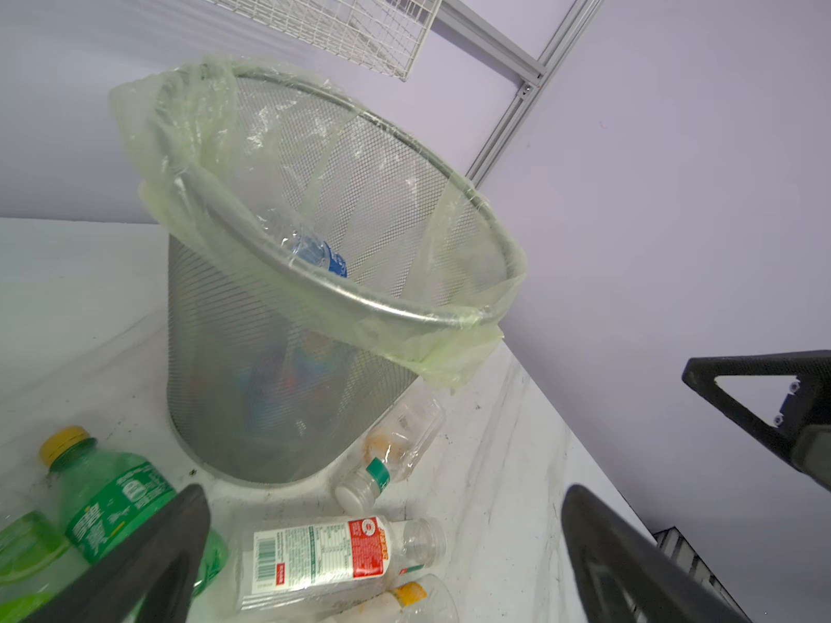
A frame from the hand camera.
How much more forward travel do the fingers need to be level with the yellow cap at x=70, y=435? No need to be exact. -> 145mm
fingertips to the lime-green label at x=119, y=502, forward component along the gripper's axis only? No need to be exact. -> 105mm
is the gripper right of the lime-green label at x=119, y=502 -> yes
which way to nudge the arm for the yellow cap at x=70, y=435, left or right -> left
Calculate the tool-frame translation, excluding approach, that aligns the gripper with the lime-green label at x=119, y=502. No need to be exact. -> left: 189mm; down: 140mm
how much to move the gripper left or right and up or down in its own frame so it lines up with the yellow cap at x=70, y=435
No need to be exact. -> left: 246mm; down: 120mm
